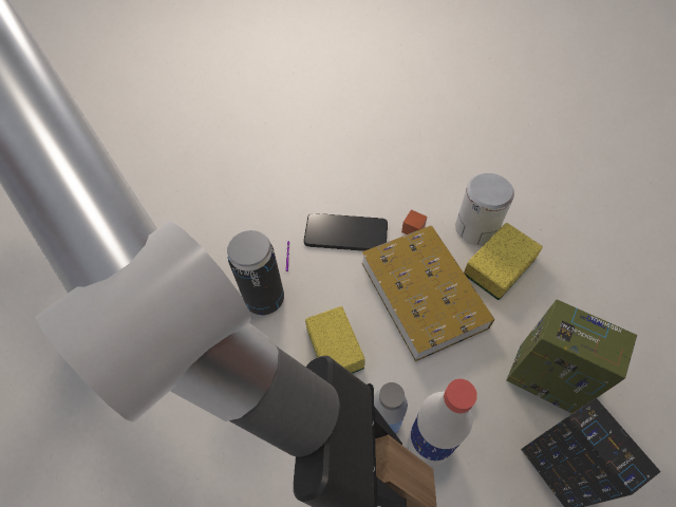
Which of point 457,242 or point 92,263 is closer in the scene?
point 92,263

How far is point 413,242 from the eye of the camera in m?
0.819

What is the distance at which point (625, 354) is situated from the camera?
1.909ft

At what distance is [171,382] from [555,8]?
1336 millimetres

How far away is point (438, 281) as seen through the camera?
77.9cm

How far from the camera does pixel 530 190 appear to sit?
91.8cm

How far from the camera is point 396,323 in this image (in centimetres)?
77.5

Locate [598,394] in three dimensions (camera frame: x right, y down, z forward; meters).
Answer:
(0.329, 0.178, 0.624)

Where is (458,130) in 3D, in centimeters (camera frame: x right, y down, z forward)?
(24.6, -25.0, 100.5)

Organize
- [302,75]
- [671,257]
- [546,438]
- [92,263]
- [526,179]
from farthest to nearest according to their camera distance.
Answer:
[302,75] > [526,179] > [671,257] > [546,438] > [92,263]

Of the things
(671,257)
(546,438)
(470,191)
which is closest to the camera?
(546,438)

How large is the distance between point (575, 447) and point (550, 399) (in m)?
0.161

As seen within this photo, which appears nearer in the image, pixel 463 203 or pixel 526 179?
pixel 463 203

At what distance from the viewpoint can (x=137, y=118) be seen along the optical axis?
3.413 ft

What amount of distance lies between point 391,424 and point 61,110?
50.8 centimetres

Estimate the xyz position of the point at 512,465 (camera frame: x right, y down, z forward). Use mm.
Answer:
(236, 286, 666)

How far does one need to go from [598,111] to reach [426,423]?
2.655 feet

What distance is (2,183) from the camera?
9.93 inches

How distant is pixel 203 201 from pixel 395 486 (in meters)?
0.682

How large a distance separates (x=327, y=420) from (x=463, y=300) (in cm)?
49.4

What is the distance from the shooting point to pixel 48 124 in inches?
9.88

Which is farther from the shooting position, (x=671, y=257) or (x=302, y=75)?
(x=302, y=75)

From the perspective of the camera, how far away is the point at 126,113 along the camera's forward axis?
41.33 inches
